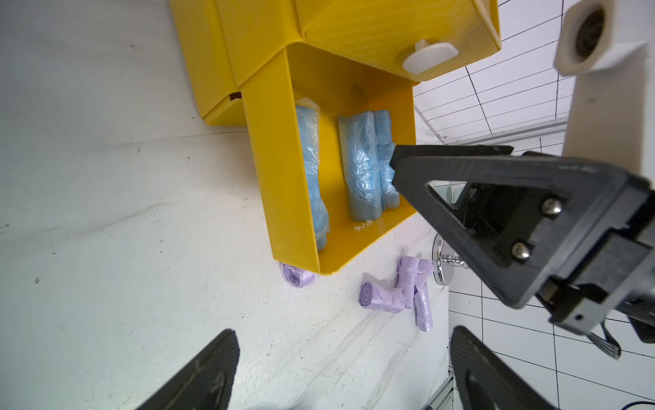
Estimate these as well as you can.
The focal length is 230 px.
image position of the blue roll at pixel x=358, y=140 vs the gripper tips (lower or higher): higher
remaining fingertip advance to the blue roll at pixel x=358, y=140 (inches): 7
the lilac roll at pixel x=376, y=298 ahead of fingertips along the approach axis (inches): 8
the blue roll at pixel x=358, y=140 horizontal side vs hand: right
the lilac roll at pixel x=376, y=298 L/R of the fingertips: right
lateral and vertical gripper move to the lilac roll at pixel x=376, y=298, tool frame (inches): 3 to the right / 8 down
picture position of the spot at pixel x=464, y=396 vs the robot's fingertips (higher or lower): lower
